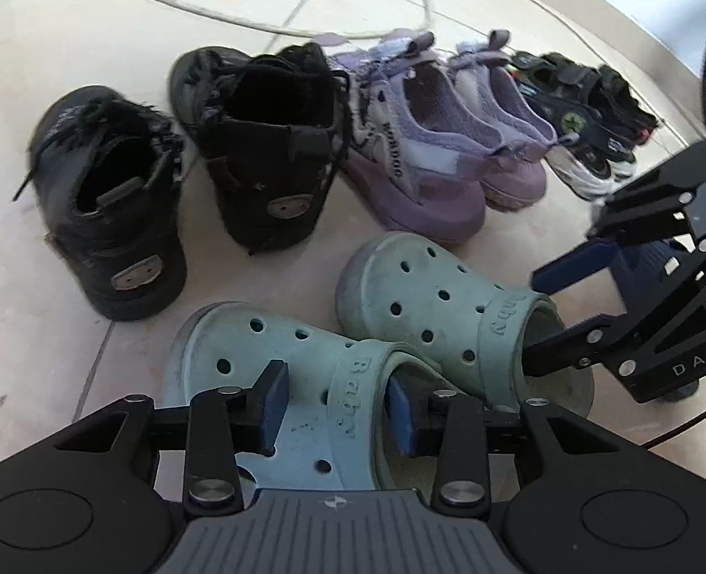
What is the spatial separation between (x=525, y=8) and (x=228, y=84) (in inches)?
28.82

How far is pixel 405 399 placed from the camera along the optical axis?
10.9 cm

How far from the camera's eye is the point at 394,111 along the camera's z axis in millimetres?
230

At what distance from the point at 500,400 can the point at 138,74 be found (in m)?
0.330

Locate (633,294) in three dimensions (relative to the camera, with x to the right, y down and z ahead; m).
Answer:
(0.239, 0.009, 0.307)

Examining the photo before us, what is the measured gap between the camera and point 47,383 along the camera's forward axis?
0.166m

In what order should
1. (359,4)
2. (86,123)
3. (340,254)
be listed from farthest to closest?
(359,4)
(340,254)
(86,123)

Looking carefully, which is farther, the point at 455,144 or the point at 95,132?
the point at 455,144

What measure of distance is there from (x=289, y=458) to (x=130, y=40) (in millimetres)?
352

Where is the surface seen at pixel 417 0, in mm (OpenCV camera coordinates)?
(90, -381, 472)

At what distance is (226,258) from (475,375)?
14.3 cm

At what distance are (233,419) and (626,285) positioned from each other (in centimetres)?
34.4

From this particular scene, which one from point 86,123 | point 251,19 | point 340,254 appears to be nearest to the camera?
point 86,123

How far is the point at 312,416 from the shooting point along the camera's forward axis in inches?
5.72

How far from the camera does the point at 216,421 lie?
0.279 feet

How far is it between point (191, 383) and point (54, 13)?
1.344 feet

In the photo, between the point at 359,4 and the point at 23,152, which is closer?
the point at 23,152

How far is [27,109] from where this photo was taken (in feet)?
0.739

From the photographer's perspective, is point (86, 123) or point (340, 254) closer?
point (86, 123)

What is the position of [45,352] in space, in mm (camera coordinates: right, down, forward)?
(-154, 35, 172)

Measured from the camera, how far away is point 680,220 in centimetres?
15.9

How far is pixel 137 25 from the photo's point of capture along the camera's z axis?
0.976 ft

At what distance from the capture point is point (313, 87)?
184mm
